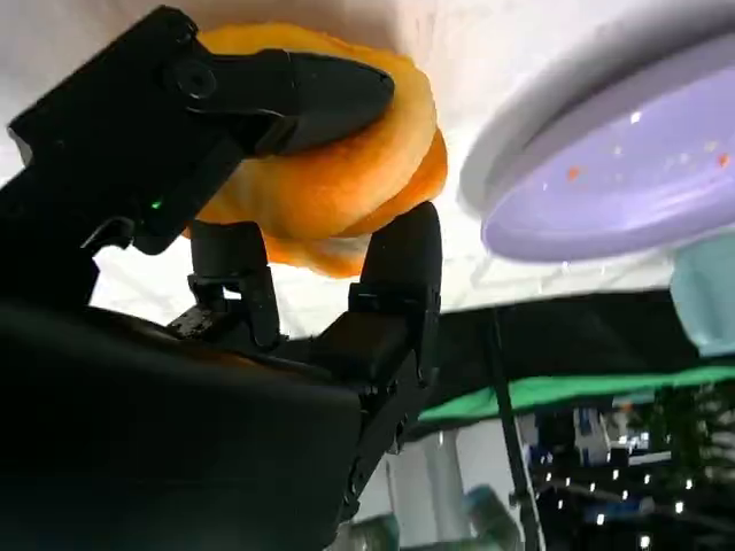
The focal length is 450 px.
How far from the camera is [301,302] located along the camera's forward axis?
39.0 cm

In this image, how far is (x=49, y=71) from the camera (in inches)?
4.95

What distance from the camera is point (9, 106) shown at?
0.446 ft

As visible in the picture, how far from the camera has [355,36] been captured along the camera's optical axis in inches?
5.15

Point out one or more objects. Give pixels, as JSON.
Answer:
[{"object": "bread", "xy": [339, 172]}]

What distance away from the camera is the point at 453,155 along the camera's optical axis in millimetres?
205

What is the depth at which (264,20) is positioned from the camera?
0.121 metres

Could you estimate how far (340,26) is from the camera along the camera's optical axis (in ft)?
0.417

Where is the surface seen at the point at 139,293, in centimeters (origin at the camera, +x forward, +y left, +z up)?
(31.2, 15.9, -0.9)

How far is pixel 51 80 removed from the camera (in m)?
0.129
